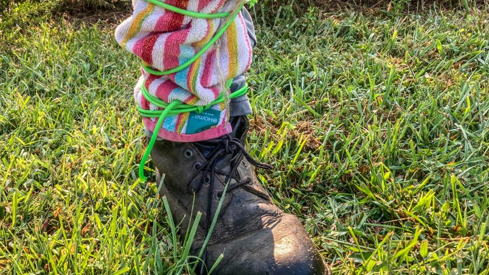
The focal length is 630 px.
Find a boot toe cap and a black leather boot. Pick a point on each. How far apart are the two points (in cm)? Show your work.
Boot toe cap: pixel (275, 263), depth ≈ 65.0 cm
Black leather boot: pixel (239, 221), depth ≈ 71.0 cm
Offset in the image plane ≈ 4.5 cm
Depth offset = 71.0 − 65.0 = 6.0 cm
Total distance = √(offset in the image plane² + depth offset²) = √(4.5² + 6.0²) = 7.5 cm
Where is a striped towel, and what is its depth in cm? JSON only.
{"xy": [185, 30], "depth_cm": 67.2}
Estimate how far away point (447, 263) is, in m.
0.68
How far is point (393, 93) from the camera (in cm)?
95.8
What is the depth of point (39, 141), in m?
0.92
